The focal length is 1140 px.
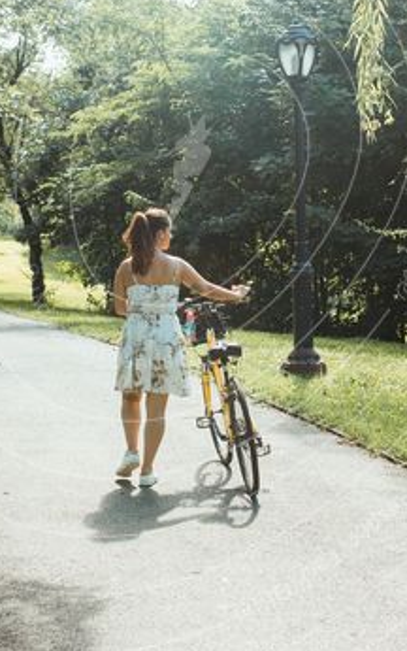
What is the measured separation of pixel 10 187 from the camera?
26.9 meters

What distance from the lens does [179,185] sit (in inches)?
842

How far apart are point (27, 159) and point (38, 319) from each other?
4.21 m

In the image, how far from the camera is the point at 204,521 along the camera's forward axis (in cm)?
770

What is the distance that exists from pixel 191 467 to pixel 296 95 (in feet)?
16.8

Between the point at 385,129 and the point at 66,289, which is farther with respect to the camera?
the point at 66,289

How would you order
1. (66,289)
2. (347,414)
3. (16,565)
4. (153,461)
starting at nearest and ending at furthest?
1. (16,565)
2. (153,461)
3. (347,414)
4. (66,289)

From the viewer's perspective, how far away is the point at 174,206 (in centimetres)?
2126

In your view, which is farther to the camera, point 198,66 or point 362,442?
point 198,66

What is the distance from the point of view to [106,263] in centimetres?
2505

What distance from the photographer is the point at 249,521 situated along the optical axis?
7680mm

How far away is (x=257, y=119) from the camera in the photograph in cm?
2034

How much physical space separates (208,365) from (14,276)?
34.6 meters

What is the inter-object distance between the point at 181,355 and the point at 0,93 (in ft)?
15.9

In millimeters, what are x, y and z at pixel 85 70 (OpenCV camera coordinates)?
(-2396, -5174, 22861)

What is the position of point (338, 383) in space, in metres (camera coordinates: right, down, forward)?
(1.43, 0.61, 12.24)

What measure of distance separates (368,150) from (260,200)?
212 cm

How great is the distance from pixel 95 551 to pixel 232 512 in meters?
1.17

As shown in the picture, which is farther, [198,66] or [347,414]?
[198,66]

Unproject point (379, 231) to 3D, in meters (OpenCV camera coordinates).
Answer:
(2.68, -1.44, 17.38)

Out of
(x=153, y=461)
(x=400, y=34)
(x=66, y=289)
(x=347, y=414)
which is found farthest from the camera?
(x=66, y=289)

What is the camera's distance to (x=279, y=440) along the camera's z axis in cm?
998

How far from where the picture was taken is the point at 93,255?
25.1m
